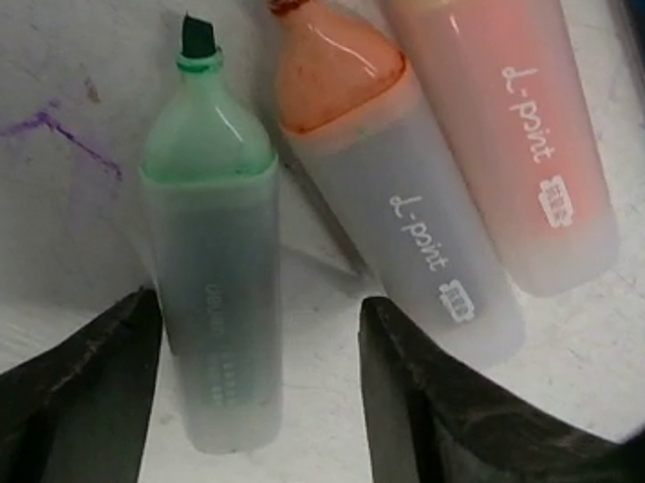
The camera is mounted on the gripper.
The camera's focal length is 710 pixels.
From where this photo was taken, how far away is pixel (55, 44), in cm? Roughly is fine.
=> about 11 cm
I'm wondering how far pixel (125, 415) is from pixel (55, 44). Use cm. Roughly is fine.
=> about 6 cm
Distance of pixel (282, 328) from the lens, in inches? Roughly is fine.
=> about 6 in
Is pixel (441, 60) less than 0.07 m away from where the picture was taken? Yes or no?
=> no
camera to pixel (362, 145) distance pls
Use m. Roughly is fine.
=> about 0.12 m
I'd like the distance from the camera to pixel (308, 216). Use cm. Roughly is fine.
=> about 14 cm
